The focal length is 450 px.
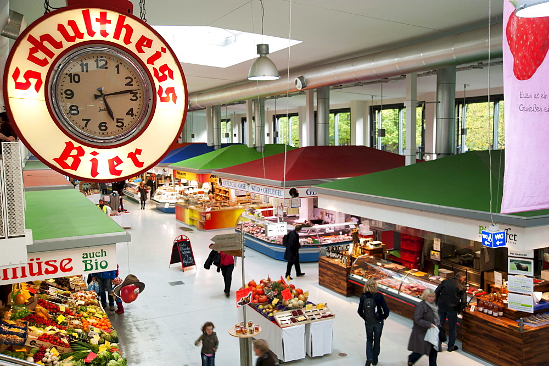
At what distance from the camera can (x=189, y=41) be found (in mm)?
12031

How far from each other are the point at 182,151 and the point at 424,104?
11.6 m

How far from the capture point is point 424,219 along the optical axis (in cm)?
788

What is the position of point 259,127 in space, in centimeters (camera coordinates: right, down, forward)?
(-58, -212, 1734)

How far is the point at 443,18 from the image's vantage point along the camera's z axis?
8.20m

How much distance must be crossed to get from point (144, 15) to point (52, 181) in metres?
8.13

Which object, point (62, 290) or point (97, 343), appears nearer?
point (97, 343)

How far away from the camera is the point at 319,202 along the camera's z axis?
10.4 meters

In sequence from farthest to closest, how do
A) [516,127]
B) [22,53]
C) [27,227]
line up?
[27,227] > [516,127] > [22,53]

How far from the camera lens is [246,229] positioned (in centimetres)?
1633

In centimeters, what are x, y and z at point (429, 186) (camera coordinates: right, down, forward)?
(285, 6, 836)

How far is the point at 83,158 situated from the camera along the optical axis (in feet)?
8.09

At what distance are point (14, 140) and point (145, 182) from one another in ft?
82.5

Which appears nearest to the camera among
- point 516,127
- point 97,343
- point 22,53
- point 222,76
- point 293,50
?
point 22,53

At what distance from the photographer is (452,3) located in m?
7.27

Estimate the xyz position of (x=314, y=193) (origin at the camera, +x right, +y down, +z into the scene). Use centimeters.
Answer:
(109, 29, 1232)

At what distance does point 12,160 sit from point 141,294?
25.2 feet

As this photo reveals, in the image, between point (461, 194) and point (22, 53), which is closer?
point (22, 53)

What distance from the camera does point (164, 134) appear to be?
8.76ft

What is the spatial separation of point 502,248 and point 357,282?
11.1ft

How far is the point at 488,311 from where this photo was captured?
7.57m

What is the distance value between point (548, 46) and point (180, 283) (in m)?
9.95

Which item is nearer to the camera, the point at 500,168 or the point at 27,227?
the point at 27,227
